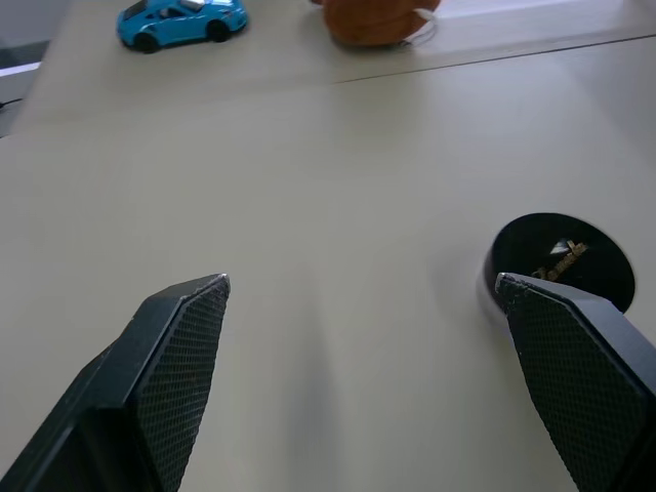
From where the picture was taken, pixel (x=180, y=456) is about 2.7 inches away.
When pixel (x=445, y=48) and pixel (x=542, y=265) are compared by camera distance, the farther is pixel (x=445, y=48).
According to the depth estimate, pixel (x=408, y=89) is 10.7 inches from the camera.
